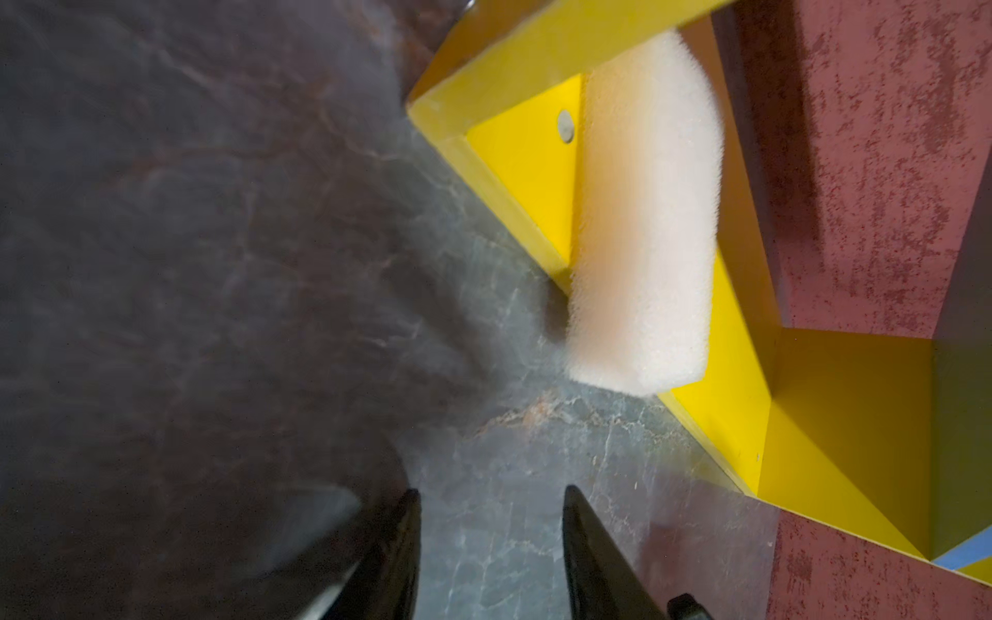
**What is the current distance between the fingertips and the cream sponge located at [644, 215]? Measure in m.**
I'd put it at 0.097 m.

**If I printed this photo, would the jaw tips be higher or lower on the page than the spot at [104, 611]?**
The jaw tips are higher in the photo.

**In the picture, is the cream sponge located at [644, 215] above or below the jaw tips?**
The cream sponge located at [644, 215] appears above the jaw tips in the picture.

